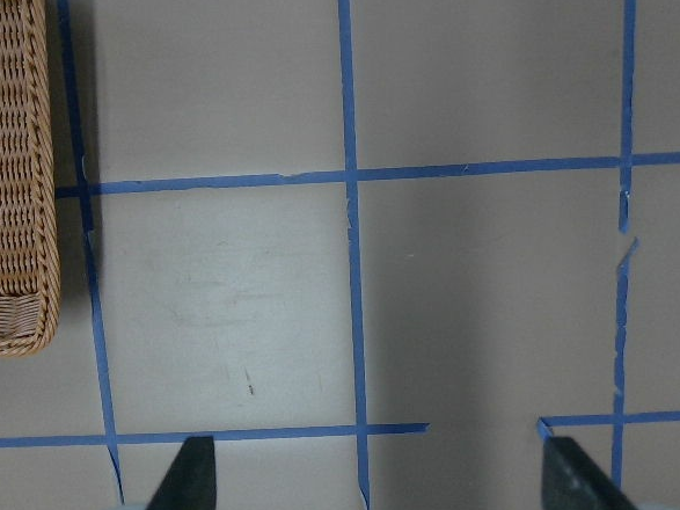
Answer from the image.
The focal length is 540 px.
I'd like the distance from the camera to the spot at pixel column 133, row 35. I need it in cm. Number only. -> 45.9
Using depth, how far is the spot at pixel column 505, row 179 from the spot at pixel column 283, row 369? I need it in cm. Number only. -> 26.6
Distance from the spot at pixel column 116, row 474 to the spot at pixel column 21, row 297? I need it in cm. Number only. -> 19.4
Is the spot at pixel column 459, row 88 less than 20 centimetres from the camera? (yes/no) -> No.
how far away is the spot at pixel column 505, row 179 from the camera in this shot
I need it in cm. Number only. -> 47.4
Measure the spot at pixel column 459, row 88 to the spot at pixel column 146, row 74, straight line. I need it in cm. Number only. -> 27.1
